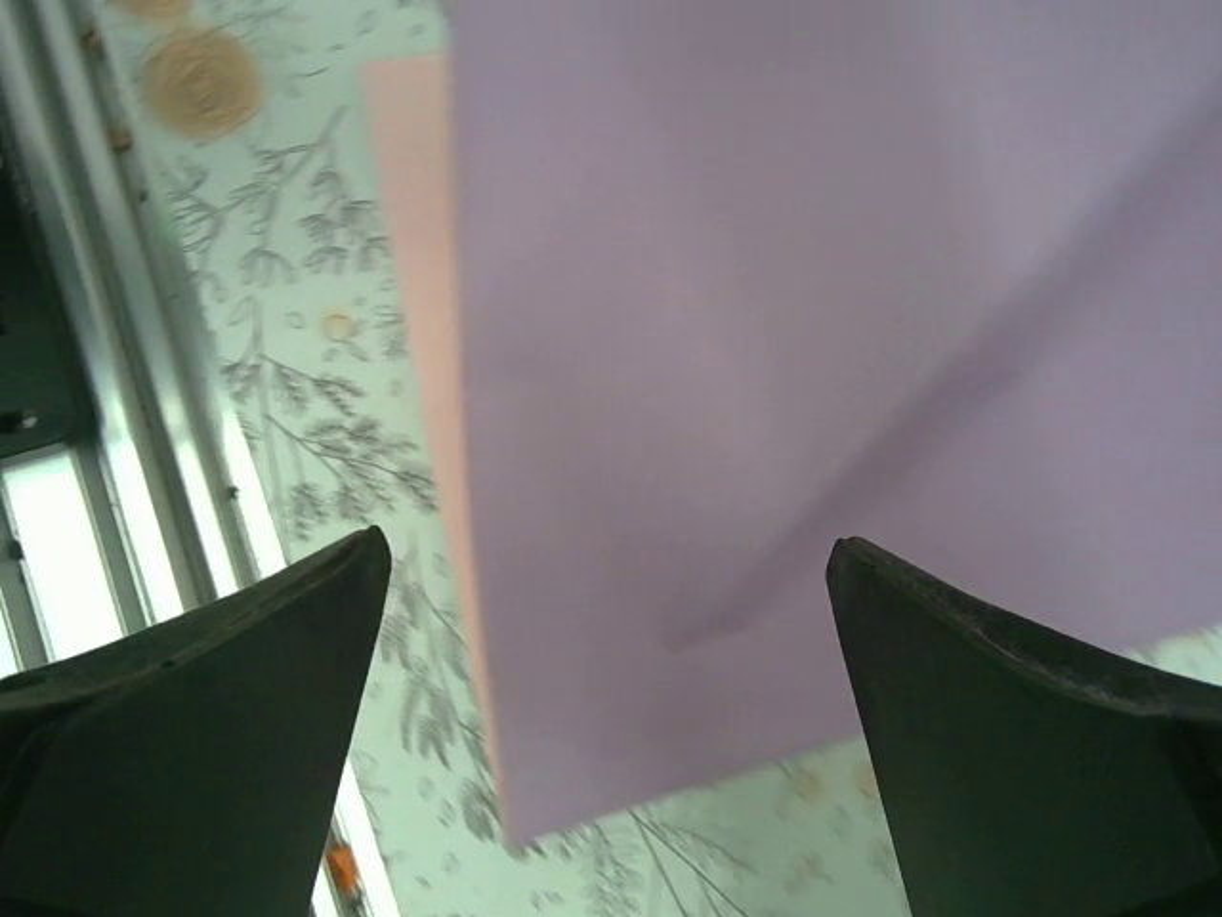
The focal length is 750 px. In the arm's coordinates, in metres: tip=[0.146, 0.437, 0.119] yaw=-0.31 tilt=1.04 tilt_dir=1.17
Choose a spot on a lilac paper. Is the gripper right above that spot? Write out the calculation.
Lilac paper: pixel (749, 218)
Going straight down, the gripper lands at: (562, 564)
Gap right in the image ~ 0.068 m
Gap up in the image ~ 0.129 m
Image right, in the arm's axes = (cos(yaw), sin(yaw)) = (cos(-0.31), sin(-0.31)) = (0.952, -0.305)
Image up, in the arm's axes = (-sin(yaw), cos(yaw)) = (0.305, 0.952)
Move = gap right * image right + gap up * image up = 0.068 * (0.952, -0.305) + 0.129 * (0.305, 0.952) = (0.104, 0.102) m
Goal = tip + move = (0.146, 0.437) + (0.104, 0.102) = (0.250, 0.539) m
Distance to move = sqrt(0.104**2 + 0.102**2) = 0.146 m
Lined up (within 0.02 m)? 0.146 >= 0.02, so no
